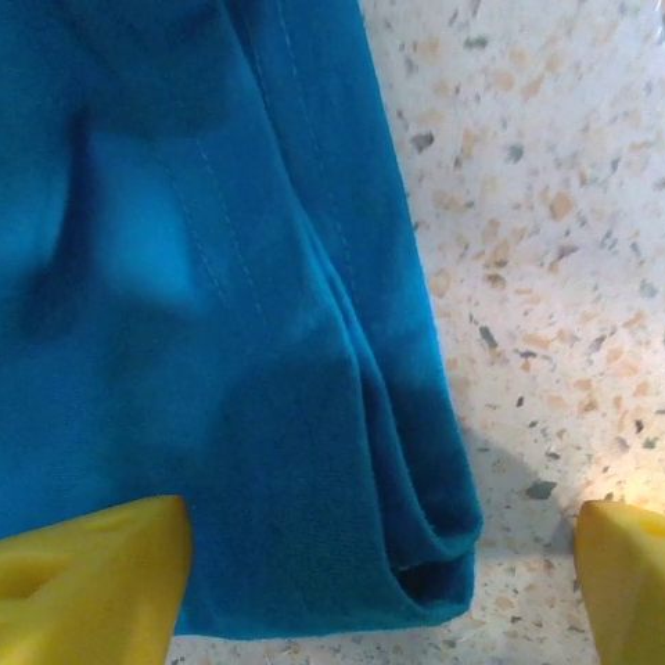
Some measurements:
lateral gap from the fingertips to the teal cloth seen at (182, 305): 3 cm left
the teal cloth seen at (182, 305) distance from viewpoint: 9 cm
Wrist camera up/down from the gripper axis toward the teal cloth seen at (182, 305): up
